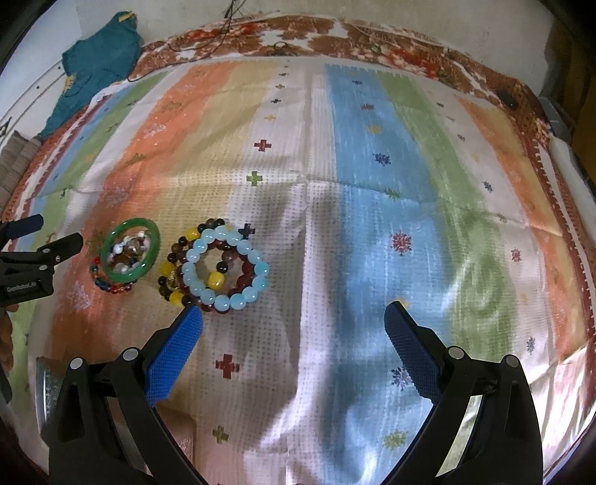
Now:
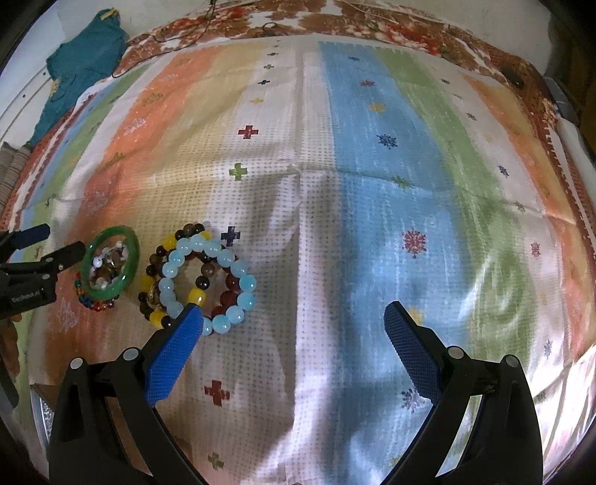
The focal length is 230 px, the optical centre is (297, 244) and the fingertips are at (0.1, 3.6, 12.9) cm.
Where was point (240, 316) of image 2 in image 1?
[254, 295]
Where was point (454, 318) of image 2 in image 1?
[437, 309]
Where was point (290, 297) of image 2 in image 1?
[297, 282]
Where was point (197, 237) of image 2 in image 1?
[221, 228]
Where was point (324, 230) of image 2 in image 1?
[325, 230]
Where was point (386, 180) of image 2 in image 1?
[379, 191]
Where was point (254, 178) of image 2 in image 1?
[268, 184]
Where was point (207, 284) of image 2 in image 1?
[226, 268]
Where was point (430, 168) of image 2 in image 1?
[418, 183]
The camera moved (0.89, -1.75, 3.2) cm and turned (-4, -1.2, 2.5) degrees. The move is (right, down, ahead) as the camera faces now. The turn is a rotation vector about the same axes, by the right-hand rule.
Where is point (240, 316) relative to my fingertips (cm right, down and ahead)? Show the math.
Same point in image 1: (254, 295)
Lens distortion: too large to triangulate
Depth ≈ 13.7 cm
Right of the camera ≈ -3.6 cm
Down from the camera ≈ 4.6 cm
From the fingertips = (right, down, depth) − fingertips = (-3.6, 4.6, 13.7) − (0.1, 3.6, 12.9) = (-3.7, 1.0, 0.8) cm
If I closed now, would that point be between the fingertips? maybe
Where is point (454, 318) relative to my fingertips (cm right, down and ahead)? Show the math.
Same point in image 1: (437, 309)
Lens distortion: too large to triangulate
Depth ≈ 14.1 cm
Right of the camera ≈ 12.2 cm
Down from the camera ≈ 5.8 cm
From the fingertips = (right, down, depth) − fingertips = (12.2, 5.8, 14.1) − (0.1, 3.6, 12.9) = (12.1, 2.2, 1.2) cm
If I closed now, would that point be between the fingertips? no
